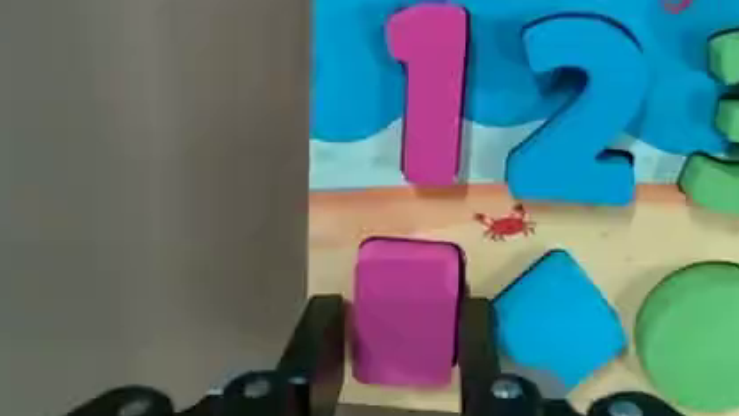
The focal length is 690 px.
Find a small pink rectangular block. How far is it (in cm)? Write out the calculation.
Location: (407, 278)
Edges: (399, 384), (412, 241)
Size in pixels = √((412 − 399)² + (384 − 241)²) = 144 px
True size ≈ 3.2 cm
Distance = focal length × true size ÷ size in pixels = 690 × 3.2 ÷ 144 = 15.3 cm
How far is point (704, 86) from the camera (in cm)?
13.9
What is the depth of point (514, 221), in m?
0.15
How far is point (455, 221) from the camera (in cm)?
14.8
